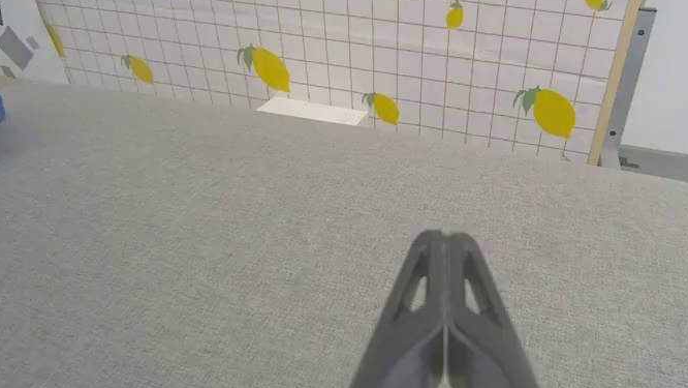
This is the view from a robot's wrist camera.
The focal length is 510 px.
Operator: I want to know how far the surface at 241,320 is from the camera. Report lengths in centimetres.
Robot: The depth is 30.3cm.
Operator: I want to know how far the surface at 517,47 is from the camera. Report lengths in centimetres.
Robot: The depth is 87.1cm.
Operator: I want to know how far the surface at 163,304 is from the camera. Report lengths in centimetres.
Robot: The depth is 31.7cm.
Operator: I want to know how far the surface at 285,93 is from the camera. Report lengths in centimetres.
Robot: The depth is 112.2cm.
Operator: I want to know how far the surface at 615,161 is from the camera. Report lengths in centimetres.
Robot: The depth is 97.5cm.
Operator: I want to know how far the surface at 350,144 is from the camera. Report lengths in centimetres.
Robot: The depth is 48.7cm.
